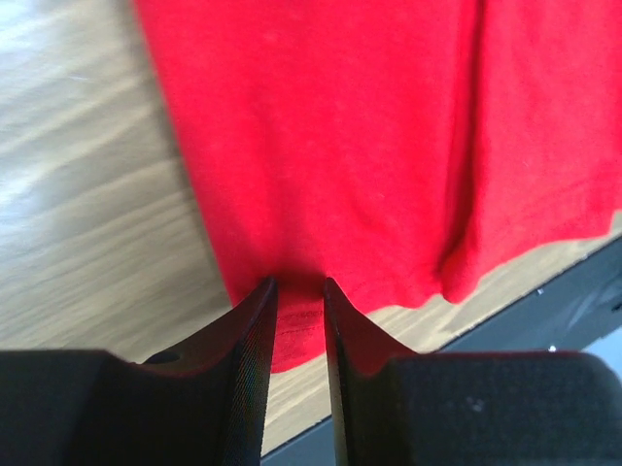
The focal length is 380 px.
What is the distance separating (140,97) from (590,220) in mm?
245

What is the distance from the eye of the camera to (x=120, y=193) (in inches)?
4.36

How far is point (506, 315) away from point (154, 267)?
22.1 centimetres

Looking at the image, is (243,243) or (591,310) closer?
(243,243)

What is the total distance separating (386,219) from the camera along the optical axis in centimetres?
15.7

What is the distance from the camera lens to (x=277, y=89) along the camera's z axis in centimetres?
11.4

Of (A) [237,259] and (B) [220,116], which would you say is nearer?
(B) [220,116]

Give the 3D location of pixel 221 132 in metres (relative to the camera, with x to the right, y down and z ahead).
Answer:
(-0.028, -0.031, 0.113)

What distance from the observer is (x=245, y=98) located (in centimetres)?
11.2

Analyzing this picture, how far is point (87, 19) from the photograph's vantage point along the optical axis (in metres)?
0.089

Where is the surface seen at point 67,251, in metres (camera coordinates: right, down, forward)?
(-0.074, 0.004, 0.113)

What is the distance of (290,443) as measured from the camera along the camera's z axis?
21.9cm

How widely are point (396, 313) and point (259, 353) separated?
4.32 inches

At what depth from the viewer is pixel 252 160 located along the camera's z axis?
0.122m

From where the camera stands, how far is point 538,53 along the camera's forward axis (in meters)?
0.152

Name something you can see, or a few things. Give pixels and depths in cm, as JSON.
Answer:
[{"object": "red hem", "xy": [296, 335], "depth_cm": 16.8}]

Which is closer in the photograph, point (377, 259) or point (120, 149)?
point (120, 149)

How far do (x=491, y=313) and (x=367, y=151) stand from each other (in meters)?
0.160
